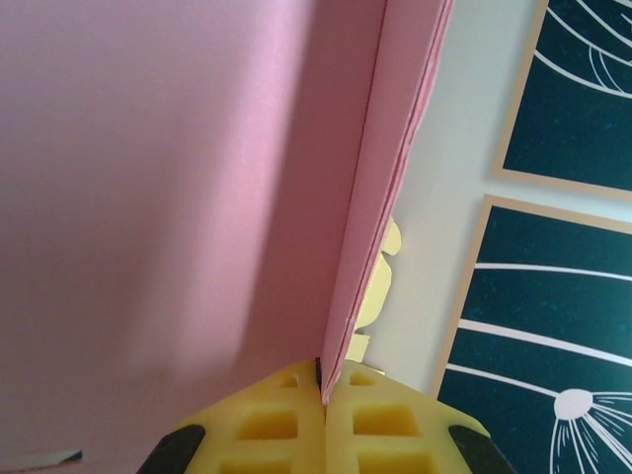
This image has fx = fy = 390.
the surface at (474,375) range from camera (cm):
46.0
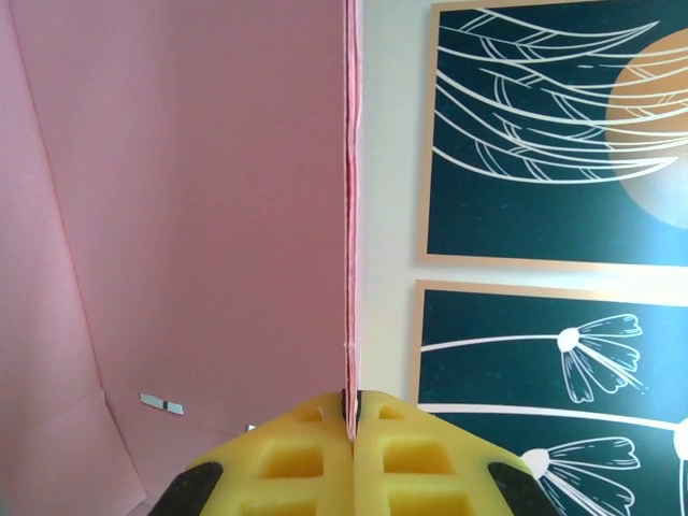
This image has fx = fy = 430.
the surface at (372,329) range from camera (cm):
52.7
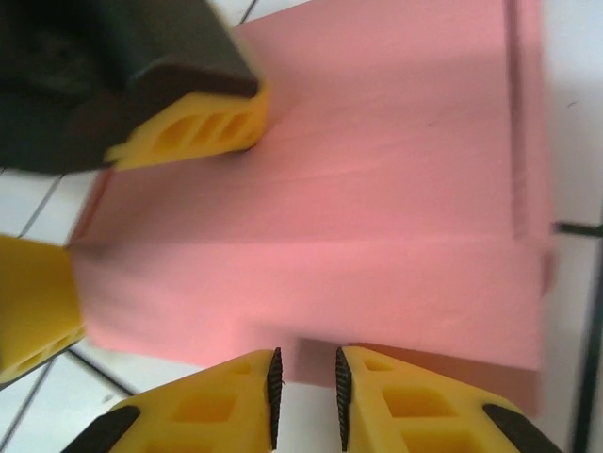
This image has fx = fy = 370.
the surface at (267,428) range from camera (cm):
7.6
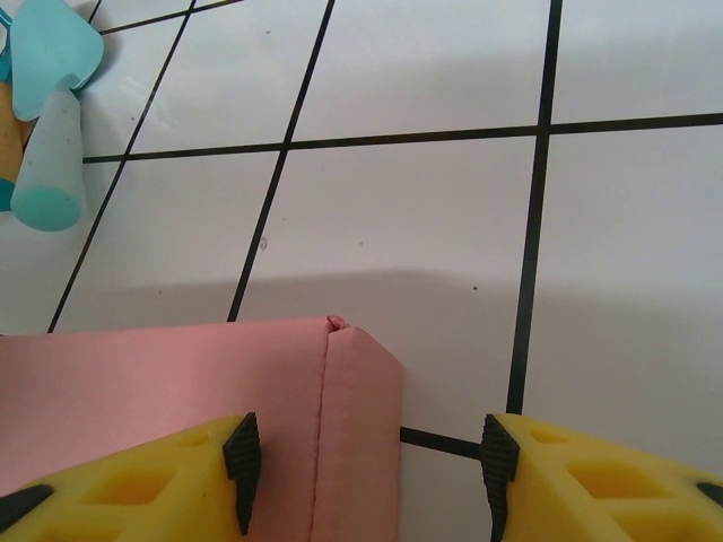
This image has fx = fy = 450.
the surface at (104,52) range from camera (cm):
27.9
